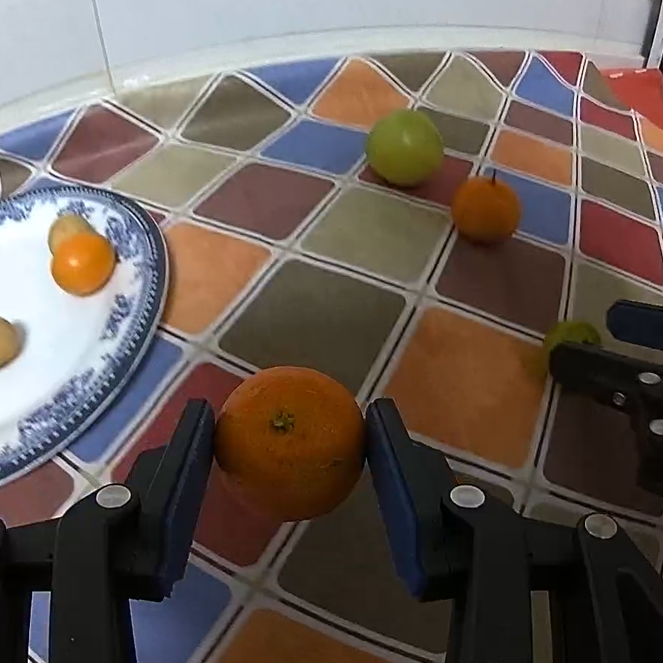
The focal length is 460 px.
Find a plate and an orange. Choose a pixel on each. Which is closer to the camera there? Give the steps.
Plate: pixel (85, 413), depth ≈ 16.9 cm
Orange: pixel (290, 442), depth ≈ 10.7 cm
Comparison: 10.7 < 16.9
Closer to the camera: orange
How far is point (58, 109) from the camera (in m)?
0.318
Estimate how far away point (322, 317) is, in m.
0.217
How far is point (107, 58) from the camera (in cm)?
31.7
